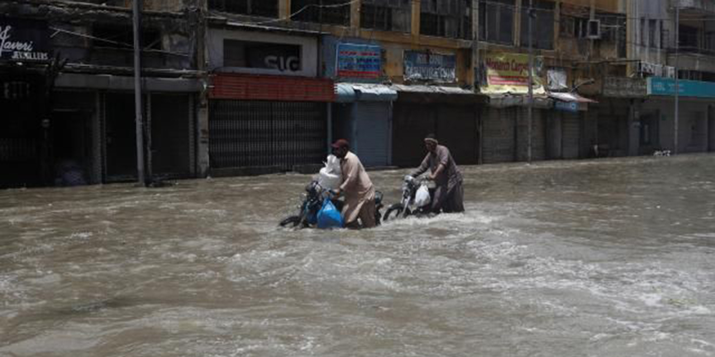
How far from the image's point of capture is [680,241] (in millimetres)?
10906

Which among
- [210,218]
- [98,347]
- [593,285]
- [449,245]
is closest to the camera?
[98,347]

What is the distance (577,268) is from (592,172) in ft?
63.2

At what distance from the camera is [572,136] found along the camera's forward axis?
123 ft

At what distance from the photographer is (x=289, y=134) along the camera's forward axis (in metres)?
25.1

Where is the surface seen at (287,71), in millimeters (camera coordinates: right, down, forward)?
(-2179, -3326, 25031)

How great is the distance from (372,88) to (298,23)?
11.7 feet

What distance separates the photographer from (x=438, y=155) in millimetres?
12172

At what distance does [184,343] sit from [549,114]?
3197 cm

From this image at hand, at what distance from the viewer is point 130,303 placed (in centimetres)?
711

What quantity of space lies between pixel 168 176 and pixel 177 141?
107 cm

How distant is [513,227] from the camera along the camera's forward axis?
1216cm

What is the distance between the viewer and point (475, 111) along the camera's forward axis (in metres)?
31.9

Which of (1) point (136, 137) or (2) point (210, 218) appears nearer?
(2) point (210, 218)

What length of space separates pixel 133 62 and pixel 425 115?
11.9 meters

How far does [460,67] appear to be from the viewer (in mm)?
31547

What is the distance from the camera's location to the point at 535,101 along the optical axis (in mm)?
34062

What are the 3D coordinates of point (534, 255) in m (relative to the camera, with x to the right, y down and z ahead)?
(2.10, 0.92, 9.59)

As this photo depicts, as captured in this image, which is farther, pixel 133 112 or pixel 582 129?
pixel 582 129

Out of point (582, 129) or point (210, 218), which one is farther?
point (582, 129)

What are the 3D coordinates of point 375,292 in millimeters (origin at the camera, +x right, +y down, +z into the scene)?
(166, 1072, 7590)

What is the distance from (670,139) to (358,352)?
43605mm

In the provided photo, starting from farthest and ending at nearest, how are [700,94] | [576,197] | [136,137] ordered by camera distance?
[700,94]
[136,137]
[576,197]
